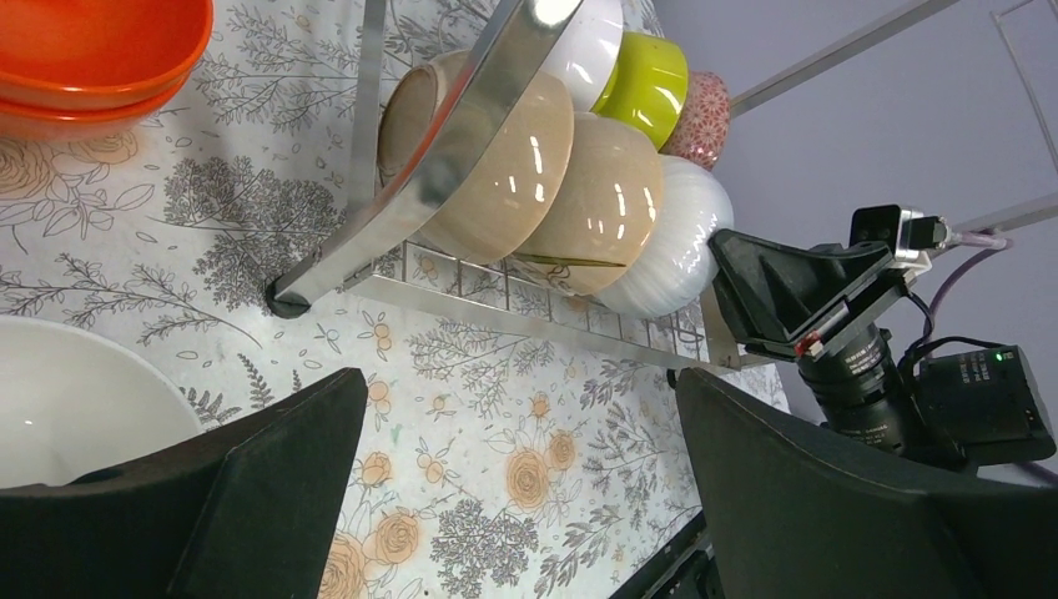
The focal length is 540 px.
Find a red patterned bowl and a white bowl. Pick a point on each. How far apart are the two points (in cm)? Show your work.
Red patterned bowl: at (695, 142), depth ~ 42.6 cm
White bowl: at (670, 275), depth ~ 33.9 cm
Gap in the image plane ~ 11.9 cm
Depth gap = 42.6 - 33.9 = 8.7 cm
Straight-line distance = sqrt(gap in the image plane**2 + depth gap**2) = sqrt(11.9**2 + 8.7**2) = 14.7 cm
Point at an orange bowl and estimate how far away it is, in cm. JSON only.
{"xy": [97, 55], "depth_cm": 21.4}
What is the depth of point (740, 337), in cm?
36.7
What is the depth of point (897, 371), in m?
0.37
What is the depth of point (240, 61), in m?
0.31
